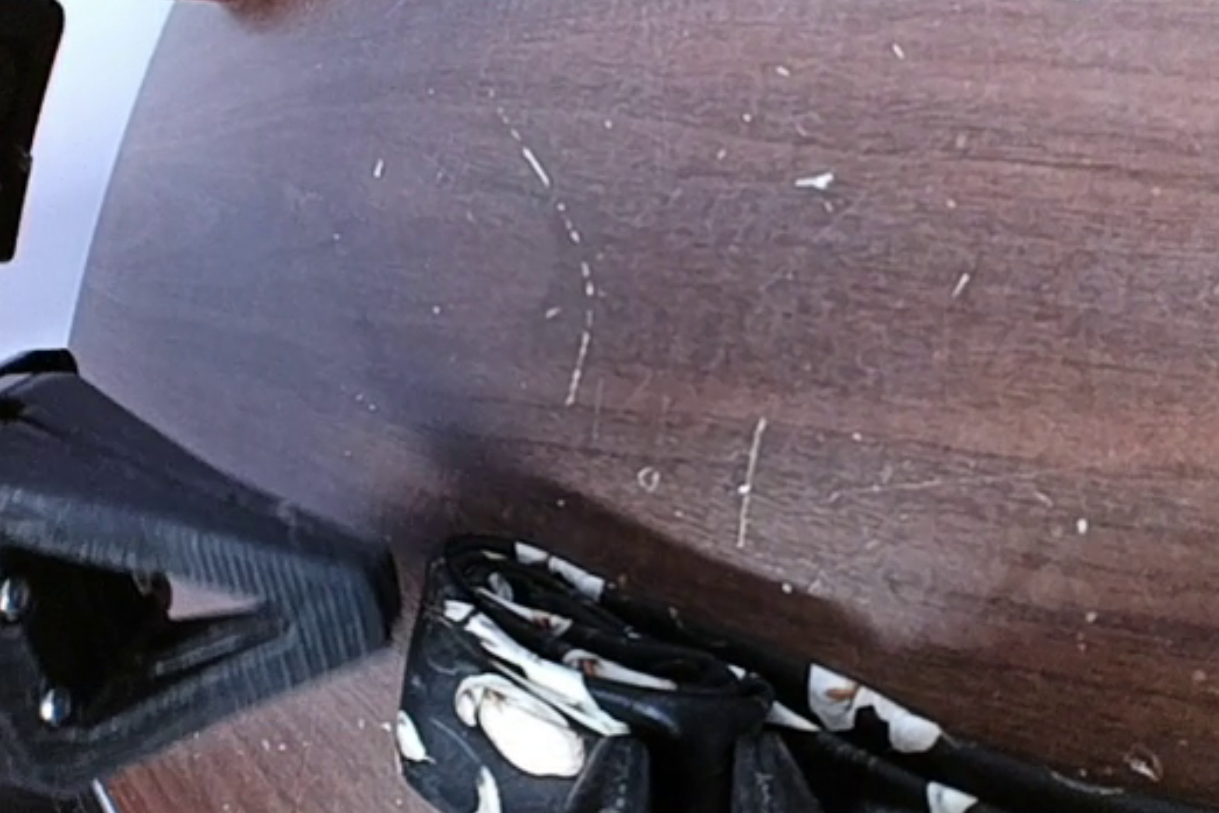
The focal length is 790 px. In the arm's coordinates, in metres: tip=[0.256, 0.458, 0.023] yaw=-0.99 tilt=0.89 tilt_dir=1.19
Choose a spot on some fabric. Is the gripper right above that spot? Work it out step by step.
Fabric: pixel (659, 758)
Spot straight below the gripper: (691, 770)
Error right in the image ≈ 0.001 m
Error up in the image ≈ 0.004 m
Image right, in the arm's axes = (cos(yaw), sin(yaw)) = (cos(-0.99), sin(-0.99)) = (0.549, -0.836)
Image up, in the arm's axes = (-sin(yaw), cos(yaw)) = (0.836, 0.549)
Move = error right × image right + error up × image up = 0.001 × (0.549, -0.836) + 0.004 × (0.836, 0.549) = (0.004, 0.001) m
Target = tip + move = (0.256, 0.458) + (0.004, 0.001) = (0.260, 0.459) m
Distance to move = √(0.004² + 0.001²) = 0.004 m
Lined up (within 0.02 m)? 0.004 < 0.02, so yes
